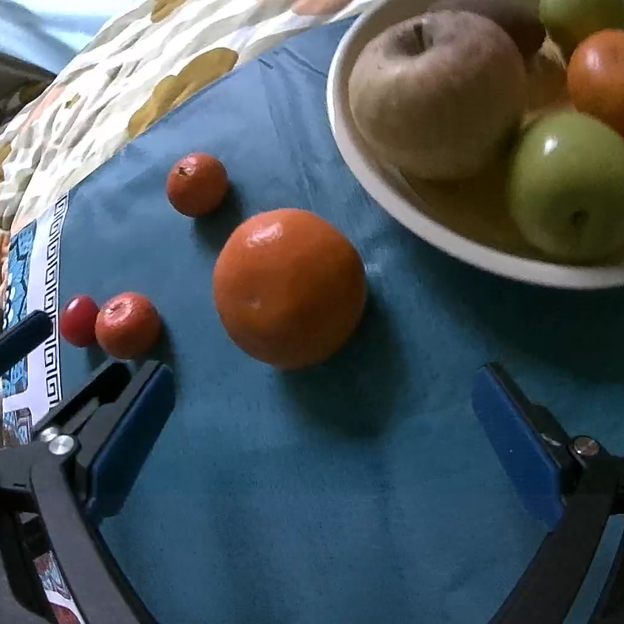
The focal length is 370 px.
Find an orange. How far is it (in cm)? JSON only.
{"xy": [287, 279], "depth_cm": 12.4}
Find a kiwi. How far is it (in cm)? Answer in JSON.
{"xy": [519, 22], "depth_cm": 13.5}
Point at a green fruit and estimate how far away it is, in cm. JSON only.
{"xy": [573, 178], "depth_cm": 9.1}
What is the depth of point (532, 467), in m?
0.068
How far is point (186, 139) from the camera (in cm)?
24.3
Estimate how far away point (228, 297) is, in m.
0.132
